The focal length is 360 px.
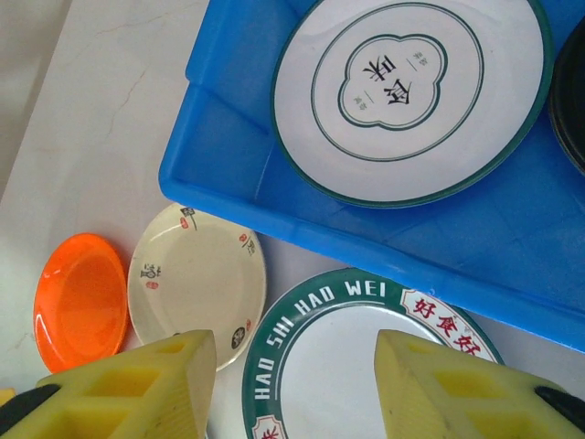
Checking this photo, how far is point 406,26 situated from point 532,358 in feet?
0.761

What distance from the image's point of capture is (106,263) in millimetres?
371

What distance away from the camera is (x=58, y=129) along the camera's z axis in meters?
0.465

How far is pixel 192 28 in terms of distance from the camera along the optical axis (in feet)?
1.248

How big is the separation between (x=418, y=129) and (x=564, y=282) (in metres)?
0.126

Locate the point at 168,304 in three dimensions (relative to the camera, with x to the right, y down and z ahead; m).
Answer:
(-0.113, 0.078, 0.331)

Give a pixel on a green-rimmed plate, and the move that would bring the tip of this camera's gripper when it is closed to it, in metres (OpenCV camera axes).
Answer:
(366, 357), offset (0.050, 0.061, 0.152)

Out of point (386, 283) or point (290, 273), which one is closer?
point (386, 283)

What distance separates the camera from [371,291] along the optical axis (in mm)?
244

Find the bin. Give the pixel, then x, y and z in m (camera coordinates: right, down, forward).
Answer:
(385, 230), at (0.067, 0.008, 0.253)

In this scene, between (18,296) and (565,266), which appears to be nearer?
(565,266)

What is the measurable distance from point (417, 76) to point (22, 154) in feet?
1.714

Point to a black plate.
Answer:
(573, 91)

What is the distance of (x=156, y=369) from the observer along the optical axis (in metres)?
0.070

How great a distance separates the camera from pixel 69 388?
0.063 meters

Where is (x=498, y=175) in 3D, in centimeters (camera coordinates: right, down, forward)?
(13.3, -2.8, 22.8)

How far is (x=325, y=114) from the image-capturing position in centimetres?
27.2

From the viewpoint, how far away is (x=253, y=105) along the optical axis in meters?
0.274

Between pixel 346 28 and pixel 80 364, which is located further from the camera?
pixel 80 364

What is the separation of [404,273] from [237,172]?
163 millimetres
